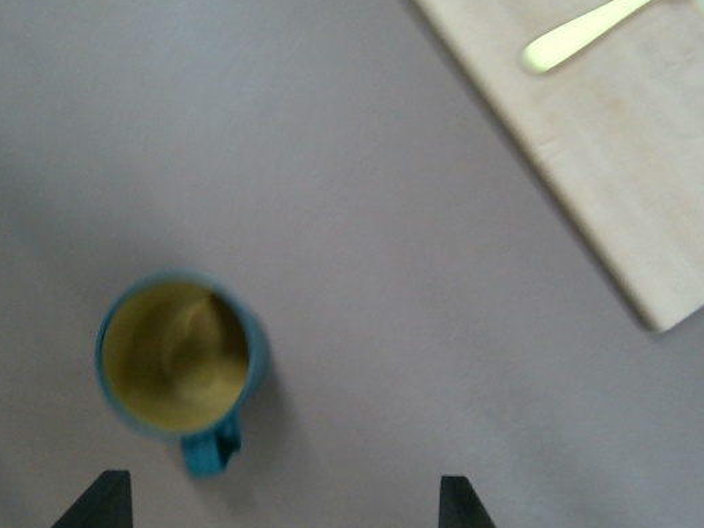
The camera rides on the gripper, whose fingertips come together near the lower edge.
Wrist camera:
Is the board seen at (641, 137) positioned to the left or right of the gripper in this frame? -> It's right for the board seen at (641, 137).
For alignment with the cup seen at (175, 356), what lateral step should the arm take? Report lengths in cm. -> 8.8 cm left to line up with the cup seen at (175, 356).
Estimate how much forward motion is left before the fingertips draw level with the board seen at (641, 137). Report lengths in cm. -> Approximately 20.7 cm.
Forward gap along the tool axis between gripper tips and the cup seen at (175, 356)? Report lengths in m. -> 0.193 m in the pointing direction.
